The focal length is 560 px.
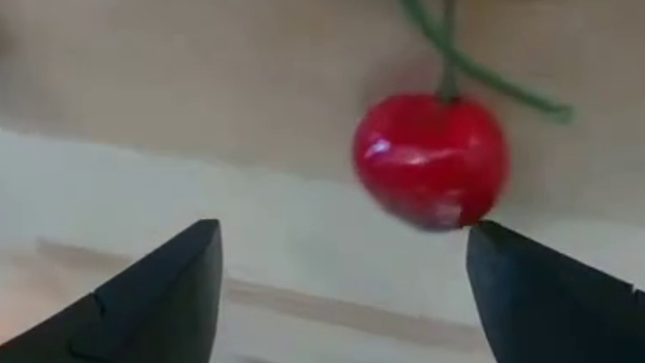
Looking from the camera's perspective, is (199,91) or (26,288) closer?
(199,91)

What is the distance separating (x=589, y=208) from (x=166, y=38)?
0.09 metres

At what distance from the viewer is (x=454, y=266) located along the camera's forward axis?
12.8 centimetres

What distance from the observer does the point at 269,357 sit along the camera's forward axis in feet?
0.59

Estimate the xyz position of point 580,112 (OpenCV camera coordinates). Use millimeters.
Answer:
(42, -11, 92)

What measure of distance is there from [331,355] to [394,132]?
0.10 meters

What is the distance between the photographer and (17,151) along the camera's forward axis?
0.13 metres

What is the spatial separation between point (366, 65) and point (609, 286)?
49mm

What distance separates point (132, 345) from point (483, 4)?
0.217 ft

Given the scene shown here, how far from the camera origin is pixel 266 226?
0.13 m

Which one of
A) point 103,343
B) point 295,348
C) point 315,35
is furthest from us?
point 295,348

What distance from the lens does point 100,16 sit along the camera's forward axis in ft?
0.33

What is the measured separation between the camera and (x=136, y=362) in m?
0.06

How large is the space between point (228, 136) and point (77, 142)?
3.9cm

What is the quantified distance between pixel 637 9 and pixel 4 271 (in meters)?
0.19

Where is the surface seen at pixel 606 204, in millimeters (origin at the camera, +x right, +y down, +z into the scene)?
(53, 4, 105)

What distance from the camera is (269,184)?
0.398 ft

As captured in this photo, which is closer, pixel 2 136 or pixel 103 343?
pixel 103 343

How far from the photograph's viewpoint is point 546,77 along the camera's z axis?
88 mm

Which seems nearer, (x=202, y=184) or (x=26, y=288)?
(x=202, y=184)

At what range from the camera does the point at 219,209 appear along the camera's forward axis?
13.1 cm

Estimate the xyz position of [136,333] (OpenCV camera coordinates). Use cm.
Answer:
(-2.1, 1.7, 6.4)

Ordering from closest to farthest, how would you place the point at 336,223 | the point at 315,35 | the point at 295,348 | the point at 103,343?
the point at 103,343, the point at 315,35, the point at 336,223, the point at 295,348
